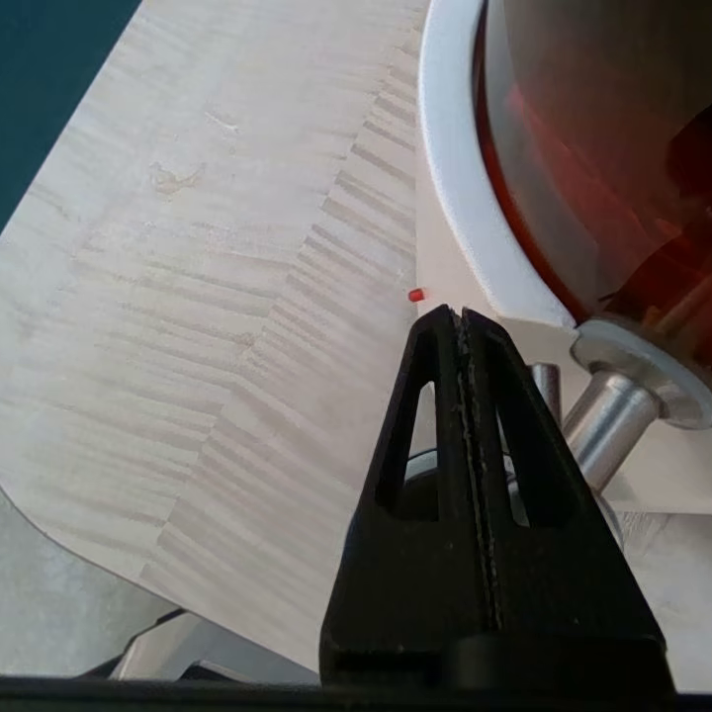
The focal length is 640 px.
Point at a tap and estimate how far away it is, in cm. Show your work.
Location: (613, 424)
Endpoints: (583, 322), (647, 427)
Size in pixels = sqrt((647 - 583)**2 + (427 - 322)**2) = 123 px
Actual size ~ 2.5 cm
Depth = focal length * actual size / size in pixels = 640 * 2.5 / 123 = 13.0 cm
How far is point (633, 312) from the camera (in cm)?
12.3
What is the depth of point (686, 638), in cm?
34.3
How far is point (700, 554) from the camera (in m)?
0.352
